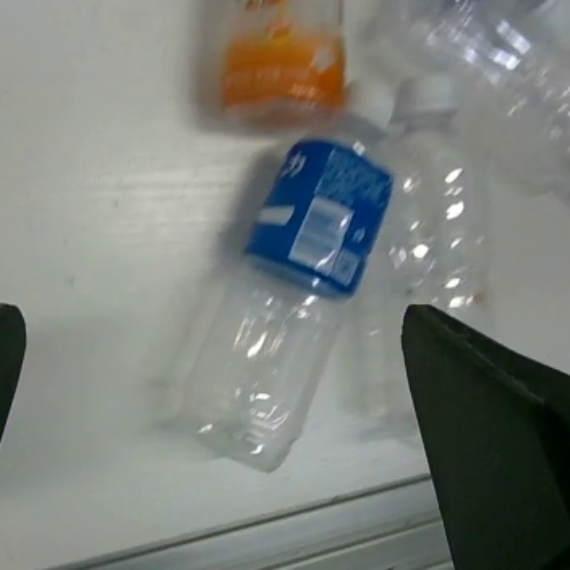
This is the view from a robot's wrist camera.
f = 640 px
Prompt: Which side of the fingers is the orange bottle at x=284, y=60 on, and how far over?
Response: 2.9 centimetres right.

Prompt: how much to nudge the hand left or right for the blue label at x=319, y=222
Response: 4.7 centimetres right.

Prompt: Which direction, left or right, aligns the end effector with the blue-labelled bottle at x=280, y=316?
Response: Right.

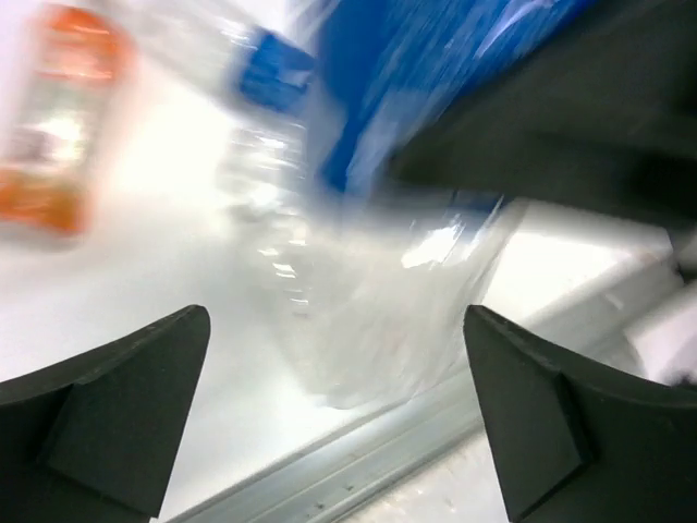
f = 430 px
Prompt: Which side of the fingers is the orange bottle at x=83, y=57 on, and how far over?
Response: 21.2 centimetres left.

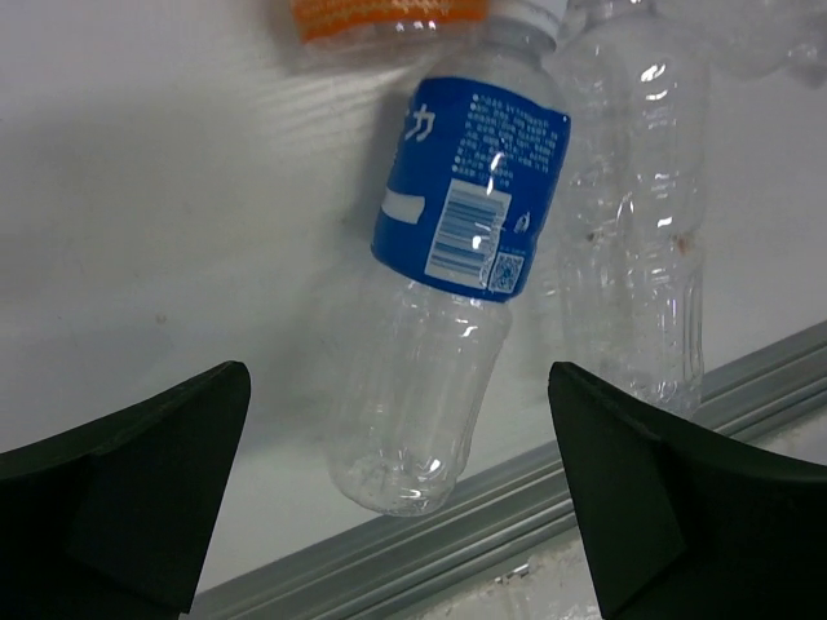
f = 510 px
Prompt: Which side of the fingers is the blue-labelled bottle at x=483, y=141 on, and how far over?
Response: 2.8 centimetres right.

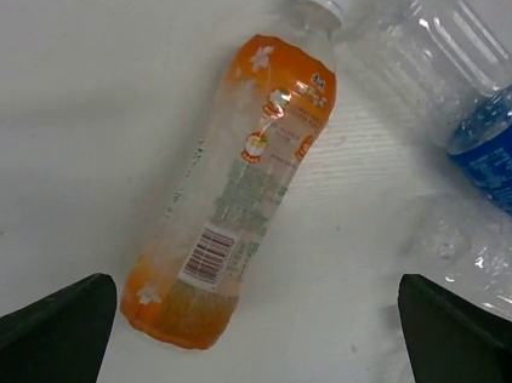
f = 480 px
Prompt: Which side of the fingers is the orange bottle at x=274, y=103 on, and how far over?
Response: 0.6 centimetres right.

